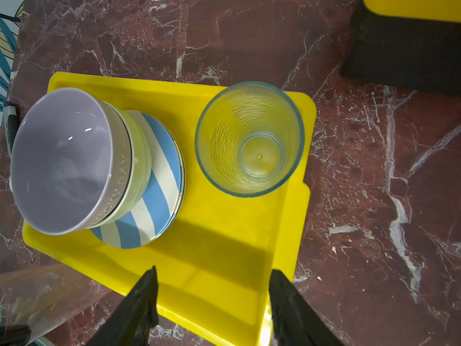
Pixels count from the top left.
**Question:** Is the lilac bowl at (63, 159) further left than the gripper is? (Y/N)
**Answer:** Y.

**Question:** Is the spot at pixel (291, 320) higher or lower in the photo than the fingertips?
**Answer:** Lower.

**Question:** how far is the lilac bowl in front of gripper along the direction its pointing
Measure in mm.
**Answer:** 190

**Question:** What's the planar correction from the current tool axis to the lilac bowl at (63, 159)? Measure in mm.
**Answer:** 202 left and 28 down

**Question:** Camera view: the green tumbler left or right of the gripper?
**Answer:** right

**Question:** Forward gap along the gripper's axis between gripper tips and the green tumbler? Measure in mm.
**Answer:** 209

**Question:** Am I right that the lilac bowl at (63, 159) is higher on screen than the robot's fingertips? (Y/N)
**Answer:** Y.

